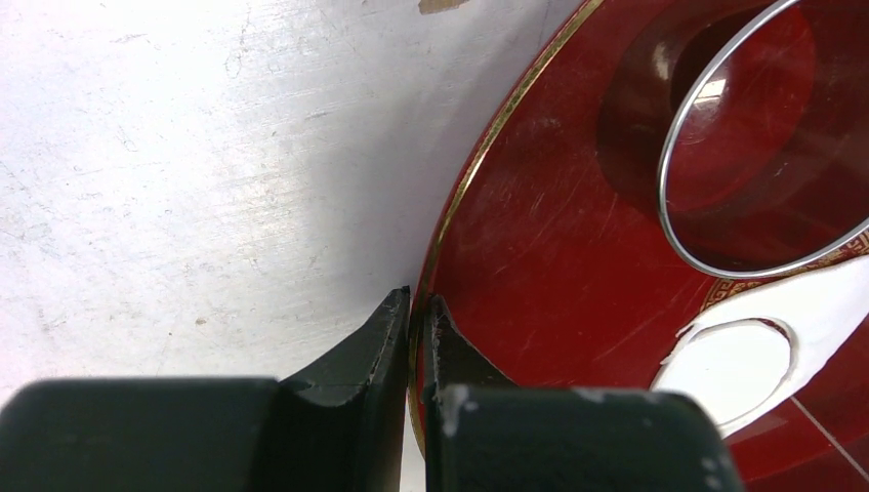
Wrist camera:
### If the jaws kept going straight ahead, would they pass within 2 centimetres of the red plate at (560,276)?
no

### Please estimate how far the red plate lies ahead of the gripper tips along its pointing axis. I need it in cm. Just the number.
0.9

